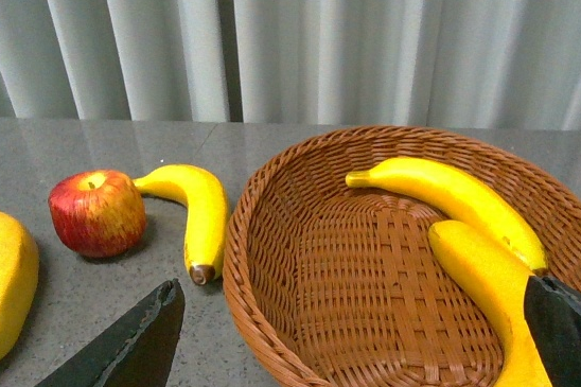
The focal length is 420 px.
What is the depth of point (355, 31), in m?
0.598
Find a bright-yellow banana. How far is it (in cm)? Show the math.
Position in the image: (439, 183)
Edge pixels: (377, 165), (539, 238)
Apparent size = sqrt((539 - 377)^2 + (238 - 165)^2) = 178 px
Physical size: about 15.6 cm
Distance from the camera = focal length * physical size / apparent size = 420 * 15.6 / 178 = 36.8 cm
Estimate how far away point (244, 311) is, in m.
0.218
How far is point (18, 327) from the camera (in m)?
0.279
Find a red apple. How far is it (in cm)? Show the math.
Position in the image: (98, 212)
Edge pixels: (87, 172), (109, 256)
Apparent size = sqrt((109 - 87)^2 + (256 - 172)^2) = 87 px
Physical size: about 7.3 cm
Distance from the camera = focal length * physical size / apparent size = 420 * 7.3 / 87 = 35.2 cm
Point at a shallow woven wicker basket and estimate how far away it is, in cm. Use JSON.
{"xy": [345, 305], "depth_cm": 29.8}
